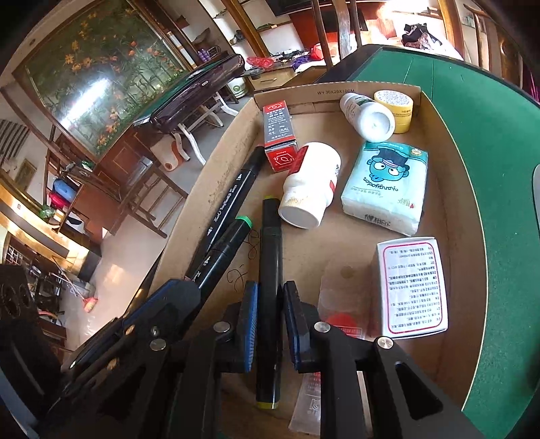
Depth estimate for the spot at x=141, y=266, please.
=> 59.7 in.
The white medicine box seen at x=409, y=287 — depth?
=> 2.8 in.
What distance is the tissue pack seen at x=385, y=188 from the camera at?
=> 4.4 in.
